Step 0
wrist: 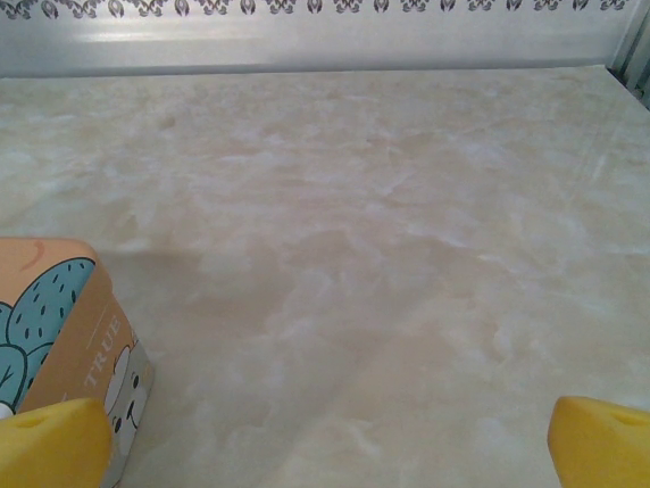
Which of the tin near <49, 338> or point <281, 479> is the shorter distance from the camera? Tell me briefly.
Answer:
Pretty sure it's the tin near <49, 338>.
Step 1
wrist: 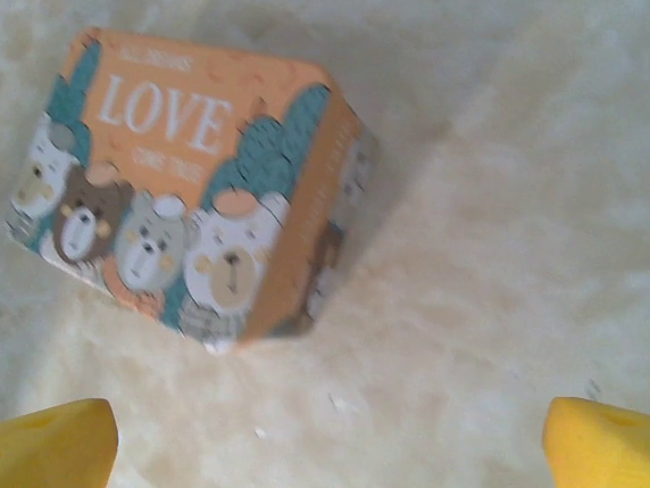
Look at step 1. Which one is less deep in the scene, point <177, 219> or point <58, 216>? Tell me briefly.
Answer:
Point <177, 219> is closer.
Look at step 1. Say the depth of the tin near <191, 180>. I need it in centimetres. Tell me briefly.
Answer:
It's about 20.4 centimeters away.
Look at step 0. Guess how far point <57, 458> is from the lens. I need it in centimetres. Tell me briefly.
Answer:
About 7.6 centimeters from the camera.
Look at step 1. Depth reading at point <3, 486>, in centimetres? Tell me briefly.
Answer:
6.3 centimeters from the camera.
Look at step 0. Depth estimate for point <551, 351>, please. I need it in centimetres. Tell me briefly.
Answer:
It's about 19.6 centimeters away.
